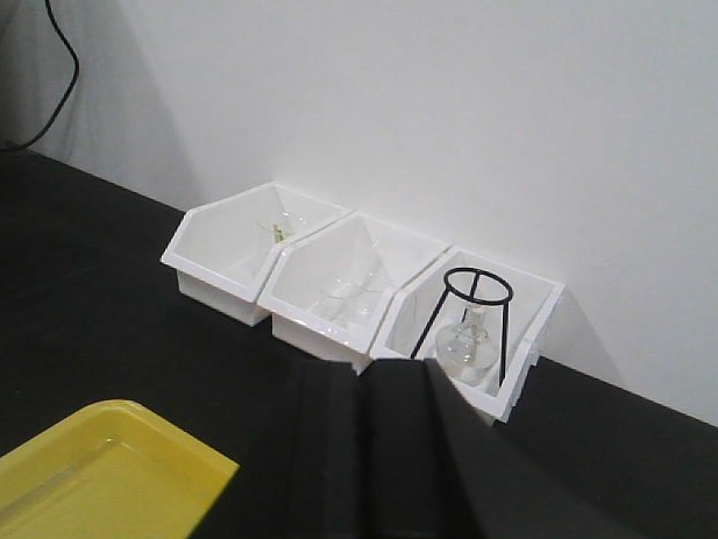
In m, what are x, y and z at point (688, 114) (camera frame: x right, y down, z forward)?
(0.351, -0.165, 0.612)

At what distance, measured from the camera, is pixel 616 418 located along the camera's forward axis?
693 millimetres

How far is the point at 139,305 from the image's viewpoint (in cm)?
75.5

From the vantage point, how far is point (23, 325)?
2.241ft

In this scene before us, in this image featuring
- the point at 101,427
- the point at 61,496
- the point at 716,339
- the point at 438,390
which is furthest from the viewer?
the point at 716,339

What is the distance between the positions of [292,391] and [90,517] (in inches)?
18.22

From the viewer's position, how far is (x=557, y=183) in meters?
0.70

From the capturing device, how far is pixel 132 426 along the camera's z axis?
54.1 cm

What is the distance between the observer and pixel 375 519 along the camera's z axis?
0.08 m

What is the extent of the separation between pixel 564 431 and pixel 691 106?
1.239 ft

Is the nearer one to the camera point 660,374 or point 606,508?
point 606,508

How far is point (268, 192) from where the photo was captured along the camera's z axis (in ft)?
2.92

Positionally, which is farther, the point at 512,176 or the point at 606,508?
the point at 512,176

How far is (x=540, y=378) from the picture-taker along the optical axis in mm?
740

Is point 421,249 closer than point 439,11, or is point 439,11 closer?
point 439,11

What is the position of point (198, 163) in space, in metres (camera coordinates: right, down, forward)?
(-0.273, -0.181, 0.977)

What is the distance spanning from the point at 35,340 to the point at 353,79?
51.1 centimetres

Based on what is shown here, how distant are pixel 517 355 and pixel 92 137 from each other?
888 millimetres

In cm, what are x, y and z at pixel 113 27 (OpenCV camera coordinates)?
(-41.3, -40.8, 96.4)

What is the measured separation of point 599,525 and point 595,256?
0.69 metres

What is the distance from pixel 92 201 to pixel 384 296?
2.081ft

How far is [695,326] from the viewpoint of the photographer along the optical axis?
2.233 feet

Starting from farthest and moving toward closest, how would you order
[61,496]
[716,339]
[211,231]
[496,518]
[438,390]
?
[211,231] → [716,339] → [61,496] → [438,390] → [496,518]
